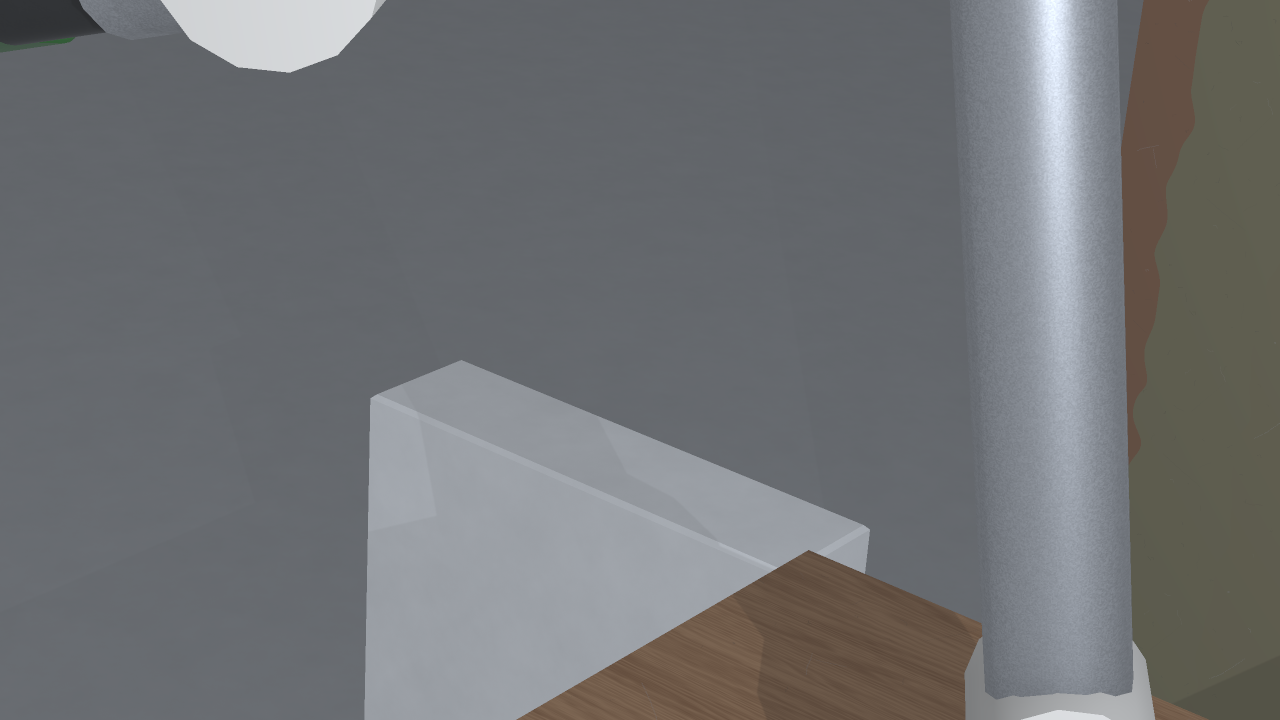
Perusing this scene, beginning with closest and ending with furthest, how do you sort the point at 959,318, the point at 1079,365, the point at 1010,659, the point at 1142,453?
the point at 1079,365 → the point at 1010,659 → the point at 1142,453 → the point at 959,318

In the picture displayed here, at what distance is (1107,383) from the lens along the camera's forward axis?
0.825 m

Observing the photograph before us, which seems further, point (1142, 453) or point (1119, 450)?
point (1142, 453)

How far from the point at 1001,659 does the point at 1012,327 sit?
0.444 ft

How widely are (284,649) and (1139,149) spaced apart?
1.388 m

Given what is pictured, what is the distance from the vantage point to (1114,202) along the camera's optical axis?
80.6cm

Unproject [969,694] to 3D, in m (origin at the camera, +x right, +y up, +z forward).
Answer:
(0.127, -0.129, 0.920)

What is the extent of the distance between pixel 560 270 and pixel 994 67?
2.820 m

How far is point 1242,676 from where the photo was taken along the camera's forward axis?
57.98 inches

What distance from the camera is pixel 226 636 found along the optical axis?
2563mm

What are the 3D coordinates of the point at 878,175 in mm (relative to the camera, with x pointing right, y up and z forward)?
(409, 317, 4081)

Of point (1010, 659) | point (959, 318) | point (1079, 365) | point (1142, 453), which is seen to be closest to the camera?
point (1079, 365)

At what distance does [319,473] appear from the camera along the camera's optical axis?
2927mm

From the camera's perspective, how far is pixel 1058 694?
865 millimetres

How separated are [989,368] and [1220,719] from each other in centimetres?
74.0

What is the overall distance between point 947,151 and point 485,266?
1.033 m

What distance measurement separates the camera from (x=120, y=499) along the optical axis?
2.833 m

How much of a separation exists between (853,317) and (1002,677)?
8.621 feet

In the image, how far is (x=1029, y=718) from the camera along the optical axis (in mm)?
859

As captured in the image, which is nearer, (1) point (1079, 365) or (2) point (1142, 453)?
(1) point (1079, 365)

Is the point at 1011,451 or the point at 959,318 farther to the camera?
the point at 959,318

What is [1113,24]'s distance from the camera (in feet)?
2.570

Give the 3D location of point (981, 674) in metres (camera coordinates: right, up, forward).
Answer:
(0.131, -0.120, 0.911)
